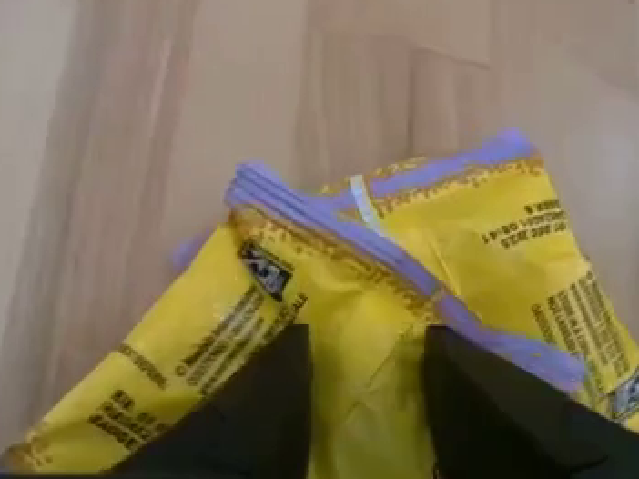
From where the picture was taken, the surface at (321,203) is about 107 mm away.
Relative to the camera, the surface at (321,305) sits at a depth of 100 mm.
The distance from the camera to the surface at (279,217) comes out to 102 mm.
